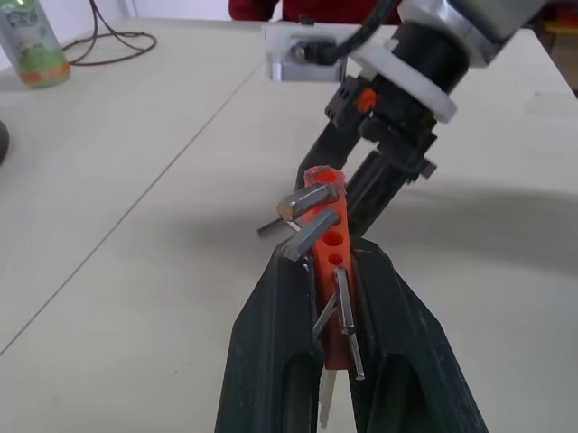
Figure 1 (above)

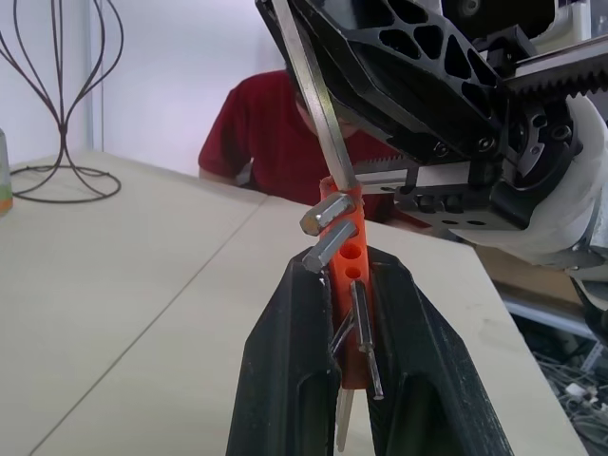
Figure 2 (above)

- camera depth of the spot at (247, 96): 840 mm.
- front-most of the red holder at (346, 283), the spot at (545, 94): The red holder at (346, 283).
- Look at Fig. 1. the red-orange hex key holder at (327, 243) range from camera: 84 mm.
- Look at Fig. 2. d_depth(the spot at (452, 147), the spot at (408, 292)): 30 mm.
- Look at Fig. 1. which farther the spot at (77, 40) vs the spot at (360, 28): The spot at (77, 40).
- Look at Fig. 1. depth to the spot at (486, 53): 167 mm.
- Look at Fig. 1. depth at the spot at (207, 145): 349 mm.
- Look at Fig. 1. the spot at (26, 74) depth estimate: 462 mm.
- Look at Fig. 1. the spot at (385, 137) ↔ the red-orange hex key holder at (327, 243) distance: 111 mm.
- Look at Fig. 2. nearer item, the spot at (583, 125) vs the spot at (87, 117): The spot at (583, 125).
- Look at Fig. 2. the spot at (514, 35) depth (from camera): 104 mm.
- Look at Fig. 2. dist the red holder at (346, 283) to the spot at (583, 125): 94 mm.
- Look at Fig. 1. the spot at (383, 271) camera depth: 75 mm.
